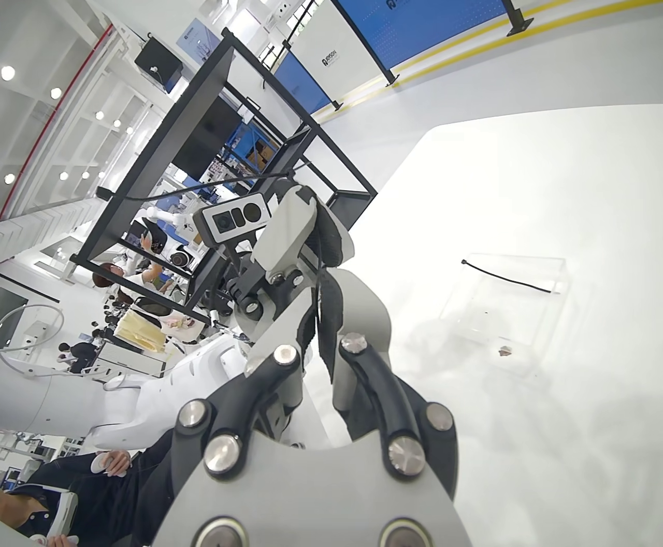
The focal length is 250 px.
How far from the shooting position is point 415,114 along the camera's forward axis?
208.7 cm

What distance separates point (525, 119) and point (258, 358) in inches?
21.75

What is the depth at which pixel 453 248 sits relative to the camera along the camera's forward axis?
367mm

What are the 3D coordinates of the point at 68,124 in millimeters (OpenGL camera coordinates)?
(-3937, 2289, -3453)

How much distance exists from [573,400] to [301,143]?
34.53 inches

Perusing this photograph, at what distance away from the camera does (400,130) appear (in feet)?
6.971

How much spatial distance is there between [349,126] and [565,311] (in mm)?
3464

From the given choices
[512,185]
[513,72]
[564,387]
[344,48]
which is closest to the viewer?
[564,387]

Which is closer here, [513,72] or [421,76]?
[513,72]

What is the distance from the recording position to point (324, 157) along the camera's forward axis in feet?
10.161

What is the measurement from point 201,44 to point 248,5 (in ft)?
3.220

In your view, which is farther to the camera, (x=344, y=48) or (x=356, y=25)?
(x=344, y=48)

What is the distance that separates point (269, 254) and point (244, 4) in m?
5.635

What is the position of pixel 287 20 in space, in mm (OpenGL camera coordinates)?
(-573, 3886, -3549)

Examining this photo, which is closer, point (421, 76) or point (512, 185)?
point (512, 185)

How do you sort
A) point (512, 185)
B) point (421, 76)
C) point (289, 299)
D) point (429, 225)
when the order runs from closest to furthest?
point (289, 299)
point (512, 185)
point (429, 225)
point (421, 76)

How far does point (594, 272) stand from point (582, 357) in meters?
0.088

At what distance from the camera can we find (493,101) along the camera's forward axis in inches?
57.40

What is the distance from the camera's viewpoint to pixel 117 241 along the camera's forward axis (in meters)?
0.900

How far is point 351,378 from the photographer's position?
0.079 m

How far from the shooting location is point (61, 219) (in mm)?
3947

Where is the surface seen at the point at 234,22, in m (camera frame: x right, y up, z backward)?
(-1.450, 4.051, -3.703)

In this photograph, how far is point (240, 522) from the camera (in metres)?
0.045
